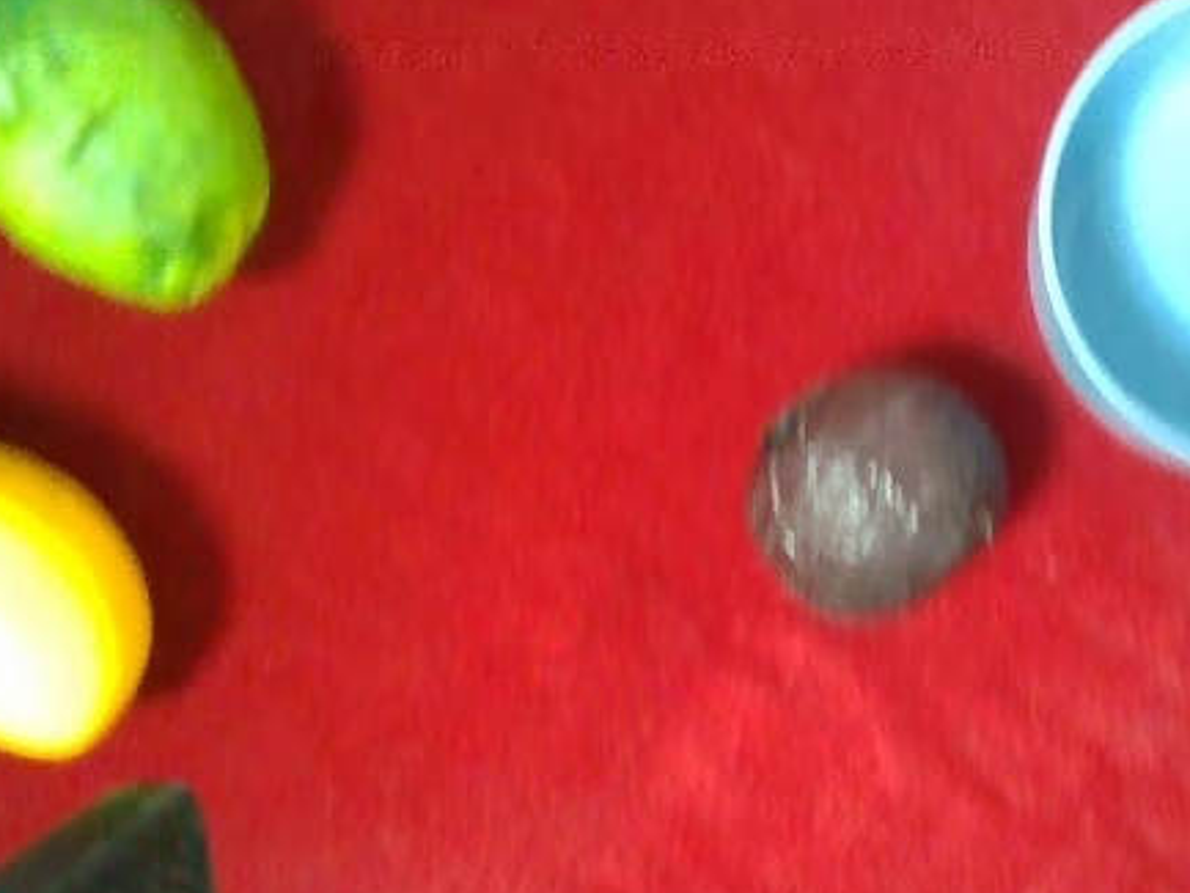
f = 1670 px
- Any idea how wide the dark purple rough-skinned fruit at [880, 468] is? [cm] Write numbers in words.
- Six centimetres
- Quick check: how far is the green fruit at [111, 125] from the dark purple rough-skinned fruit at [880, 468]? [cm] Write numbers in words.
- Eighteen centimetres
